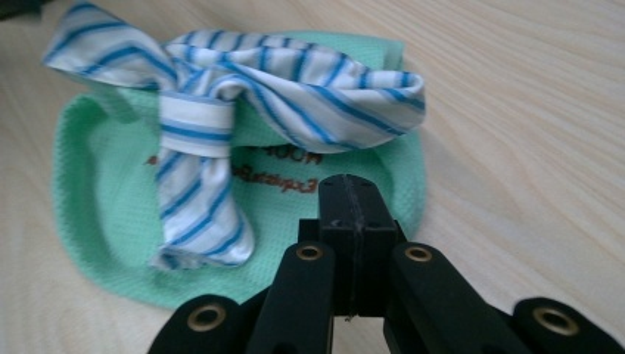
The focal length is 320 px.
Input: Say the depth of the striped cloth at (295,81).
Output: about 112 millimetres
Input: Say the depth of the spot at pixel (332,219).
Output: about 76 millimetres
Input: Say the depth of the spot at pixel (581,295).
Output: about 117 millimetres
